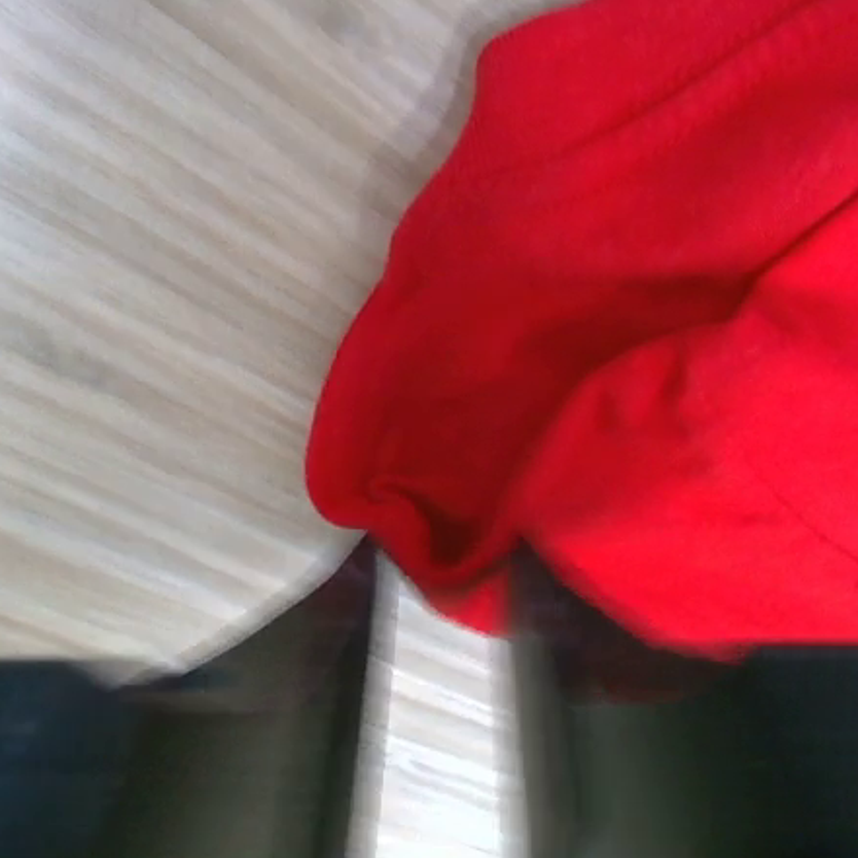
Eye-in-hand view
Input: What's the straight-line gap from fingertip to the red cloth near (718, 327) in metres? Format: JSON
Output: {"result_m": 0.065}
